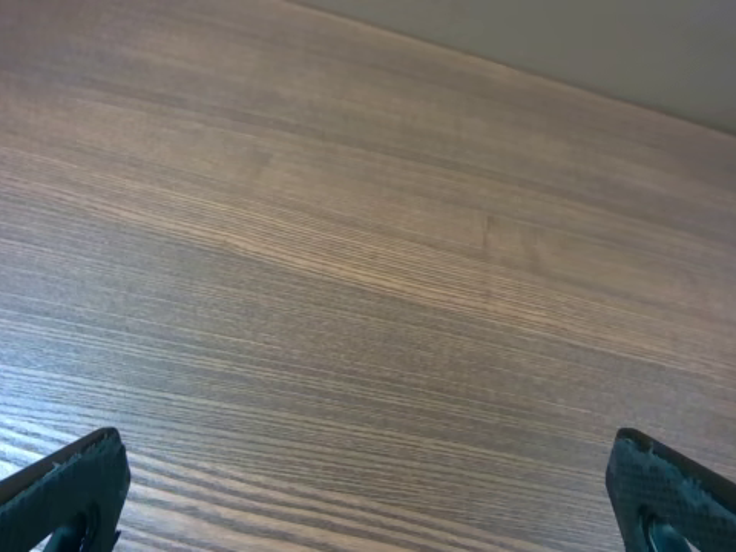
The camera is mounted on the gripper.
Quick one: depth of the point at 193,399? About 22.8 cm
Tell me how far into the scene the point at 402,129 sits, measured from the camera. About 42.4 cm
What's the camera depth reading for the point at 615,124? About 52.6 cm
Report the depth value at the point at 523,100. About 51.3 cm
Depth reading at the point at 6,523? About 6.5 cm
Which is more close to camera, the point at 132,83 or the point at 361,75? The point at 132,83
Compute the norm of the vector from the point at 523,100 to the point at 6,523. About 53.9 cm
